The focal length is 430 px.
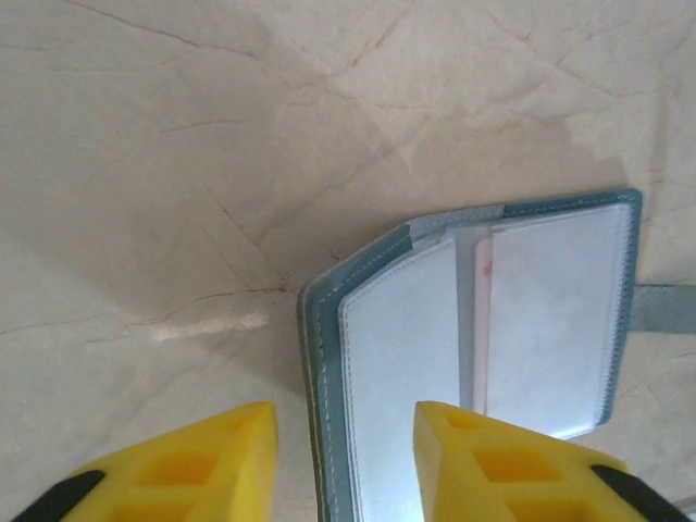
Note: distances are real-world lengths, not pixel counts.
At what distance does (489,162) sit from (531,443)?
0.319 feet

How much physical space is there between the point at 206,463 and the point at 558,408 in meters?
0.150

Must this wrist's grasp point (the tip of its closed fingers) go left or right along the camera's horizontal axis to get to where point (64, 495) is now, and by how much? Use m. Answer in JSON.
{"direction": "left", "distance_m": 0.038}

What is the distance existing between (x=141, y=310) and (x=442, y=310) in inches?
3.56

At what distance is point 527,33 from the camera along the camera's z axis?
132mm

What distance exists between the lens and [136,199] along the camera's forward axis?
11.7cm

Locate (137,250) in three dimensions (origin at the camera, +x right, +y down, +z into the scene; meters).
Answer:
(-0.058, -0.003, 0.121)

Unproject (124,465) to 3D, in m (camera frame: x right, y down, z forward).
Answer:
(-0.033, 0.031, 0.064)

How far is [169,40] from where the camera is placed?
0.108 m

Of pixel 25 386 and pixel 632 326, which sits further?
pixel 632 326

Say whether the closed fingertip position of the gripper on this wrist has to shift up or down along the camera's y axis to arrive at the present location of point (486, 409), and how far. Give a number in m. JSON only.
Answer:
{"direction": "down", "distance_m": 0.019}

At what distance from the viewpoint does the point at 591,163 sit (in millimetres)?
152

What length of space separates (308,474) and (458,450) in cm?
11.1

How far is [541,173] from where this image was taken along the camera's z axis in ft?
0.485

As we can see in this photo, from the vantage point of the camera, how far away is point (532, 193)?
14.9 cm

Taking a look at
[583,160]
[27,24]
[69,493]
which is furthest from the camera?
[583,160]

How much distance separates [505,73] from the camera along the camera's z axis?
134 mm

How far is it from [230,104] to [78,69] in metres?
0.037

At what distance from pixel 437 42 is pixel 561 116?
0.052 metres

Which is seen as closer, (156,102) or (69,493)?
(69,493)

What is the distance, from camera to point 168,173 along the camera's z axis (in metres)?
0.117

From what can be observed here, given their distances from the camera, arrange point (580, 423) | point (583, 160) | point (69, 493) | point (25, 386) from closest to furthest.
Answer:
1. point (69, 493)
2. point (25, 386)
3. point (583, 160)
4. point (580, 423)

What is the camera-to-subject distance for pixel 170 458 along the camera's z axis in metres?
0.069

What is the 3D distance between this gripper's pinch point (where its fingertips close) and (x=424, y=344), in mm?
45

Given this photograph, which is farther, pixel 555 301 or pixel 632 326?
pixel 632 326

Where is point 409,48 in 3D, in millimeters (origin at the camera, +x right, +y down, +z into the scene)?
(20, -63, 124)

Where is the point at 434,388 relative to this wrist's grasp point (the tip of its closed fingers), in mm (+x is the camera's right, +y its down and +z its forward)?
(29, 5, 44)
